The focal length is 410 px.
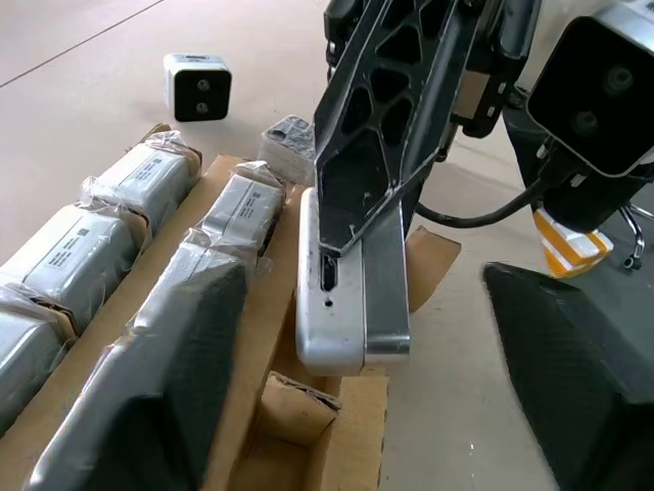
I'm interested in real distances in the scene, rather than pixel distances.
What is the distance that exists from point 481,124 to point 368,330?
0.299ft

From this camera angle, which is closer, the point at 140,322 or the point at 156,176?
the point at 140,322

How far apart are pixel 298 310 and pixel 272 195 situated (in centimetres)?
10.1

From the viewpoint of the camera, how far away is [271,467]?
143mm

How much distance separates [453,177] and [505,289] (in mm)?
241

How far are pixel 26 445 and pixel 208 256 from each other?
7.4 cm

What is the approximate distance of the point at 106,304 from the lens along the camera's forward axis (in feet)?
0.463

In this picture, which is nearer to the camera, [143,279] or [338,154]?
[338,154]

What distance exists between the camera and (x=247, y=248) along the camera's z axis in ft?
0.516

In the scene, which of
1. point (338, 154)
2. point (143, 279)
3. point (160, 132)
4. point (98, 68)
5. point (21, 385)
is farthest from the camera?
point (98, 68)

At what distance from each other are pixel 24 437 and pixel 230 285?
72 mm

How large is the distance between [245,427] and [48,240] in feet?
0.301

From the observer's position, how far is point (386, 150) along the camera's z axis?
0.273 ft

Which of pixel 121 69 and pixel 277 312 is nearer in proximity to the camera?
pixel 277 312

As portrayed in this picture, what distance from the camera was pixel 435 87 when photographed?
0.288 feet

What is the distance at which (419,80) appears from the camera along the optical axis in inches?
3.32

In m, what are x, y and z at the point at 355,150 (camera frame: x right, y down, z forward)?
(0.006, -0.021, 0.086)

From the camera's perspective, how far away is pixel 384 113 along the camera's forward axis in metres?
0.084

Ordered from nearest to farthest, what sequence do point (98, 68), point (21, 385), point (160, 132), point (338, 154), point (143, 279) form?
point (338, 154) < point (21, 385) < point (143, 279) < point (160, 132) < point (98, 68)

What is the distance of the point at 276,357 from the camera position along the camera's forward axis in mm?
147

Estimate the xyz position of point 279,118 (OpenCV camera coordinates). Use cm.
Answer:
(-3.6, -9.8, 30.3)

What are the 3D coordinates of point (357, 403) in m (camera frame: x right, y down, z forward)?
(0.010, 0.052, 0.134)

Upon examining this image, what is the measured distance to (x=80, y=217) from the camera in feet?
0.478
